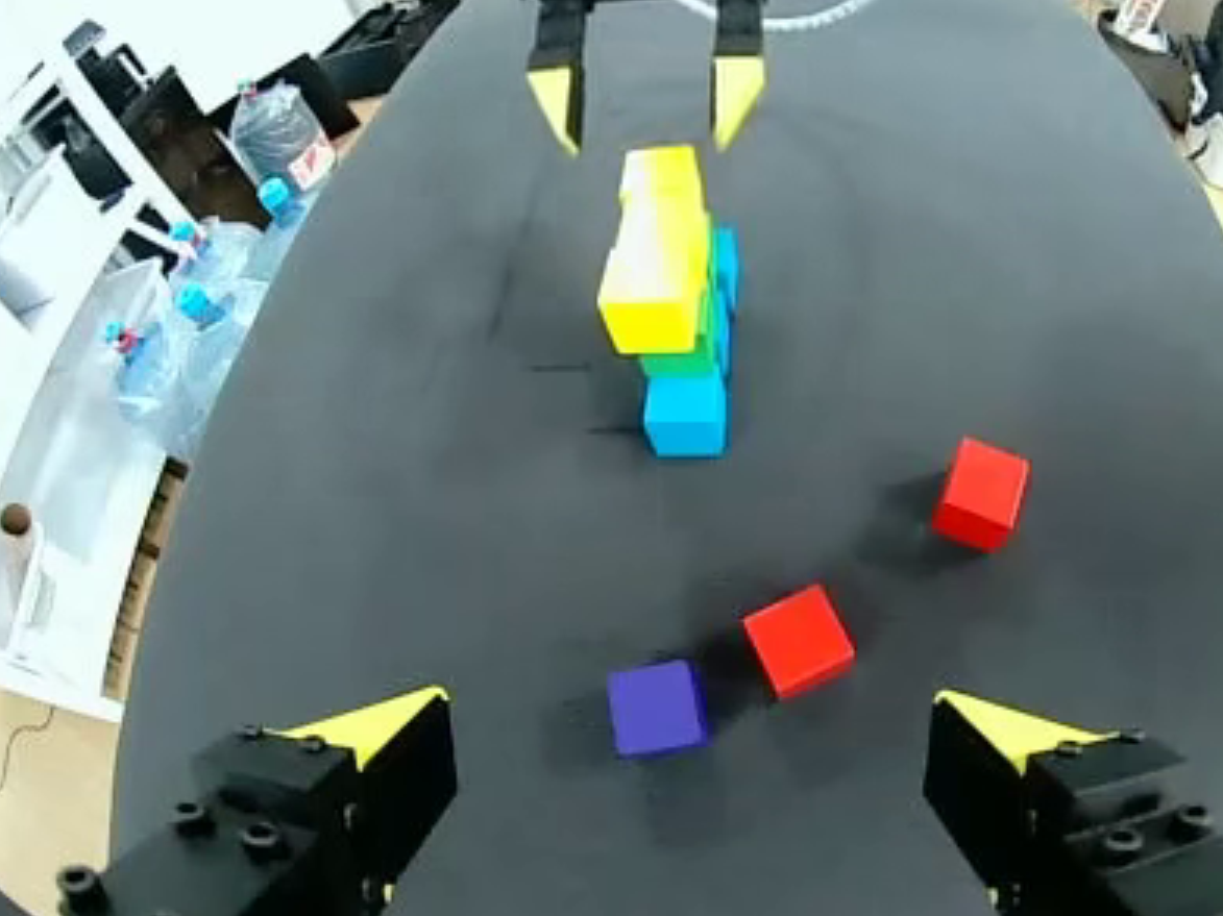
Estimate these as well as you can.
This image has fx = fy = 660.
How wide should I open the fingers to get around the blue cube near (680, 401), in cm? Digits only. 3.2
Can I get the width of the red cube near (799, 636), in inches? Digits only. 1.2
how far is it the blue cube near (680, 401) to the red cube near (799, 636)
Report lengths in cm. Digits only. 10.8
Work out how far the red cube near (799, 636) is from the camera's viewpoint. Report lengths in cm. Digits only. 22.5
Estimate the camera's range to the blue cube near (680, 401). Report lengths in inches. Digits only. 10.7
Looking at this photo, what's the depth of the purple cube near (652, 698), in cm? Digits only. 22.1
